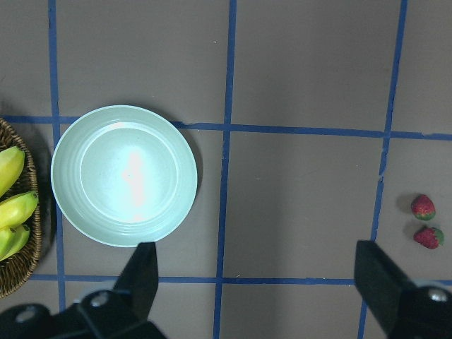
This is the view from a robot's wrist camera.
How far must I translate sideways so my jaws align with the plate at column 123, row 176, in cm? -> Left 17.1 centimetres
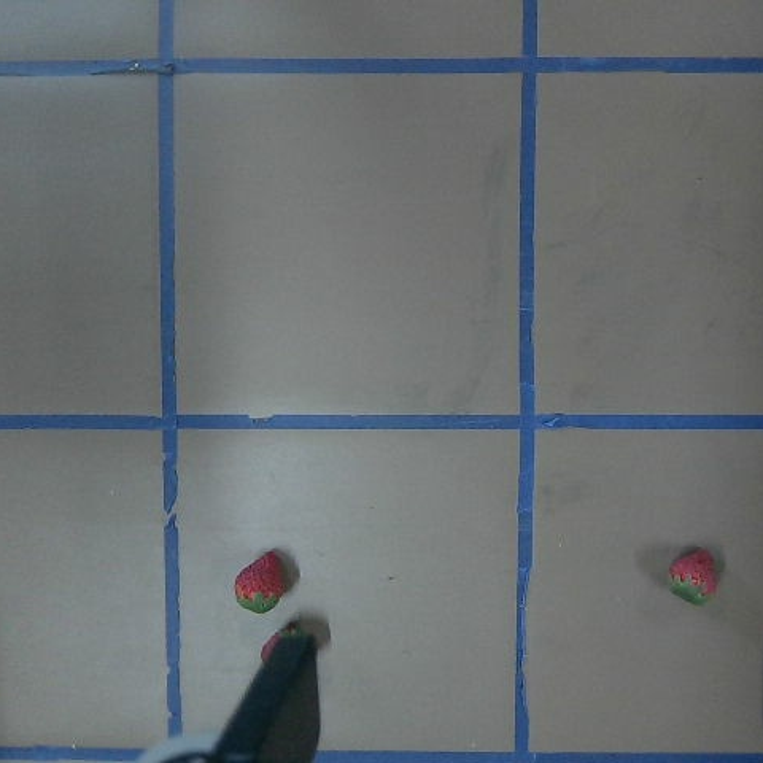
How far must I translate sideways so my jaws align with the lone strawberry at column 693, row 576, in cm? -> Right 12.2 centimetres
